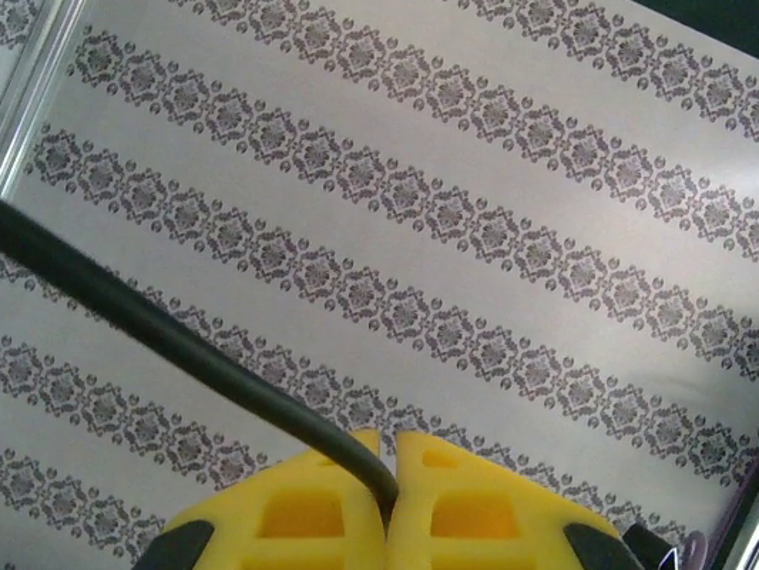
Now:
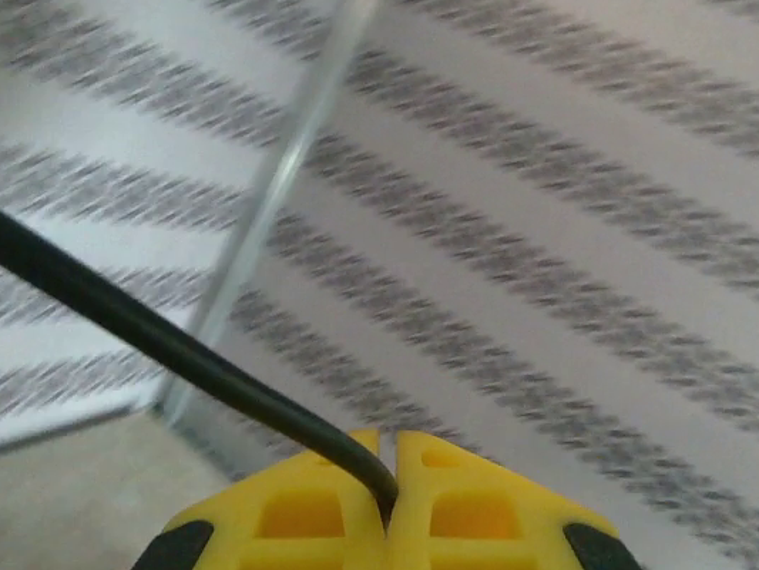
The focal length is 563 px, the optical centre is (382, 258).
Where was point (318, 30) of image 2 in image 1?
[23, 8]
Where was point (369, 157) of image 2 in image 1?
[108, 156]
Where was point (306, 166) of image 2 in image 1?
[28, 169]
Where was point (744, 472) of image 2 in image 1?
[507, 424]
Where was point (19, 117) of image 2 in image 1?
out of view
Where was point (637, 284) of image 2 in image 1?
[400, 266]
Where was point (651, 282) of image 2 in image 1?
[413, 263]
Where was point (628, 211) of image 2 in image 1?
[385, 196]
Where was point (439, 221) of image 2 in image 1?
[197, 221]
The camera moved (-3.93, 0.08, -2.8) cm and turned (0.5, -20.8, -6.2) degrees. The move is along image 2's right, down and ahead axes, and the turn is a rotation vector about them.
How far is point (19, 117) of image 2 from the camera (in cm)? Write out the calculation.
Match in image 1: out of view, so can't triangulate
Depth ≈ 49.8 cm
